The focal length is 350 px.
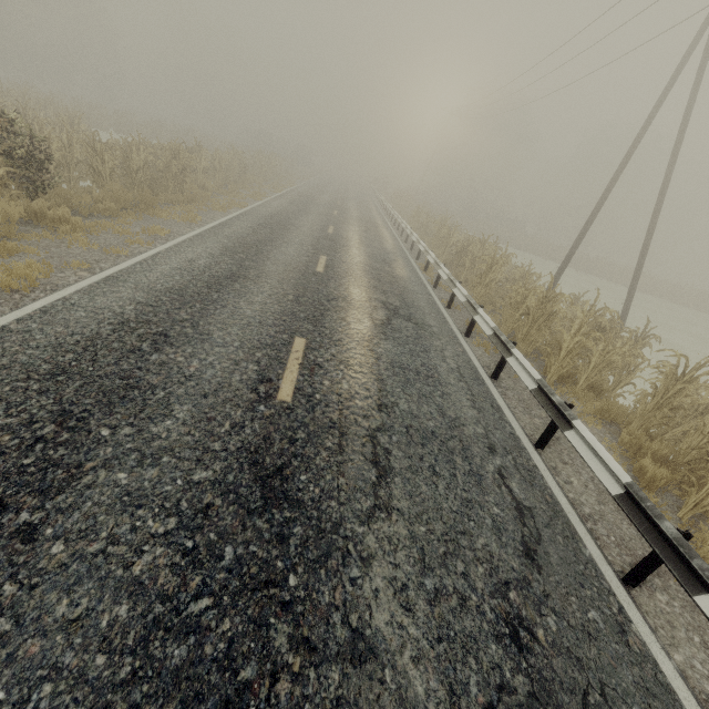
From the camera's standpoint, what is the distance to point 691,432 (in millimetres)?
5633

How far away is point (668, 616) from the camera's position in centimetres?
355

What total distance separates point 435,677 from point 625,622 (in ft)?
6.89

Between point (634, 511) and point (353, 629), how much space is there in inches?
121

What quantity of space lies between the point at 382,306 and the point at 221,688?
291 inches

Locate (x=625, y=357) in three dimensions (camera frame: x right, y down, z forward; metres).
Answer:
(6.14, 0.06, 8.04)

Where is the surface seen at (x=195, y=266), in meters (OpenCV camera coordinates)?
(-3.41, -1.89, 7.60)

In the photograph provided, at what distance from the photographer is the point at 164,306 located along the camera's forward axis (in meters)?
5.72

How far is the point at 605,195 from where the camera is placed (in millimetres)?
14000

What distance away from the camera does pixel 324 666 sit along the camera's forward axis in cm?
223

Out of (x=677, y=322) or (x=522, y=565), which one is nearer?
(x=522, y=565)

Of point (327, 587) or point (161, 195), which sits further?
point (161, 195)

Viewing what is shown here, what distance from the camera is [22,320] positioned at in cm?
454

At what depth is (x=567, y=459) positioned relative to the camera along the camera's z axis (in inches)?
218

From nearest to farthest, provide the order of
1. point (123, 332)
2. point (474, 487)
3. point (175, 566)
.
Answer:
1. point (175, 566)
2. point (474, 487)
3. point (123, 332)

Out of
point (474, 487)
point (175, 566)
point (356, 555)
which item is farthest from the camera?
point (474, 487)

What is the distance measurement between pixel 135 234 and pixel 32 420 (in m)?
7.28

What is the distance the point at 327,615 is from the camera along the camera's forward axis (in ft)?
8.16

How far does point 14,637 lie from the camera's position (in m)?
1.97

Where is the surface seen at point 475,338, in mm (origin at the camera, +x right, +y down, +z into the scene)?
(3144, -416, 9188)

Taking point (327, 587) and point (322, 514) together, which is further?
point (322, 514)
